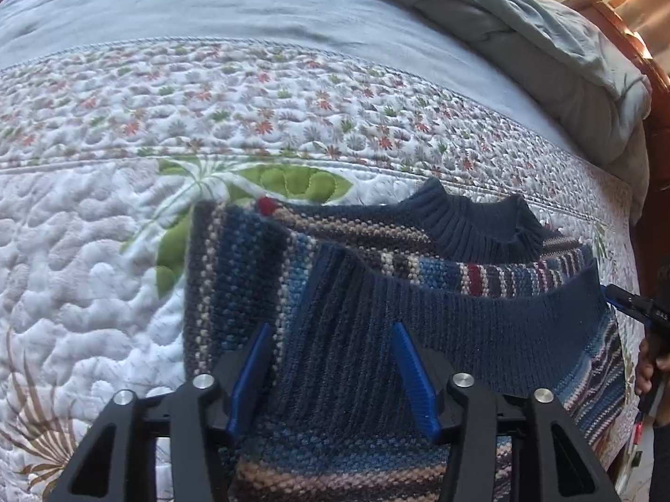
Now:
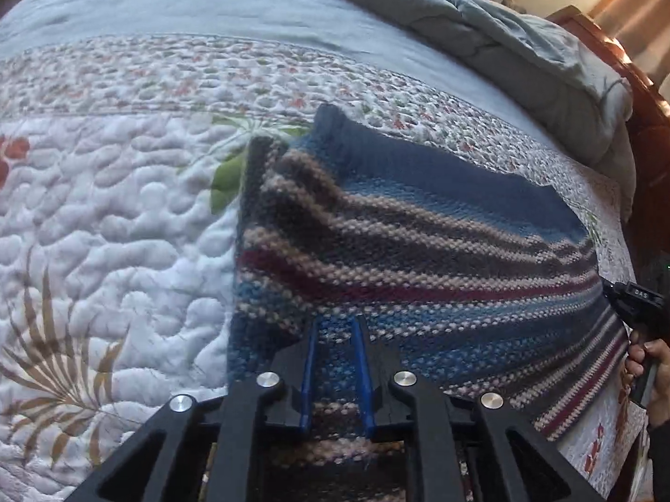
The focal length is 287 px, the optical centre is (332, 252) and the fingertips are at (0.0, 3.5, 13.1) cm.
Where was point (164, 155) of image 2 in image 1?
[108, 227]
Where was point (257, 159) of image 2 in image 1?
[197, 236]
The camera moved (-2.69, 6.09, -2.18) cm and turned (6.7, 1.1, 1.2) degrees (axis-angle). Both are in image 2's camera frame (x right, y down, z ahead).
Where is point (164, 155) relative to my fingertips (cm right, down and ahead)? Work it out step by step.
In image 1: (108, 227)
Lens distortion: too large to triangulate
Depth by eye ≈ 14.6 cm
Right of the camera ≈ -10.2 cm
Down from the camera ≈ -5.9 cm
From the fingertips = (right, down, depth) − fingertips = (-10.2, -5.9, 14.6) − (0.0, 3.5, 13.1) = (-10.2, -9.4, 1.5) cm
Would closing now pinch that exact spot? no
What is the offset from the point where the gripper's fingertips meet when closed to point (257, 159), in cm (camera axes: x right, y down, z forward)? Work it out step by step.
In image 1: (197, 236)
Lens distortion: small
Corrected for the turn = (197, 236) rotated by (-6.7, -1.1, -1.2) degrees = (190, 273)
Parallax in y = 273 − 159 = 114 px
Pixels from centre = 273 − 252 = 21 px
Depth = (focal length × move down − pixels from centre × move ahead) / parallax = (287 × 6.09 − 21 × (-2.18)) / 114 = (1747.83 − (-45.78)) / 114 = 1793.61 / 114 = 15.7 cm
Right of the camera ≈ -4.4 cm
Down from the camera ≈ -5.4 cm
From the fingertips = (right, down, depth) − fingertips = (-4.4, -5.4, 15.7) − (0.0, 3.5, 13.1) = (-4.4, -8.9, 2.6) cm
Would closing now pinch that exact spot? no
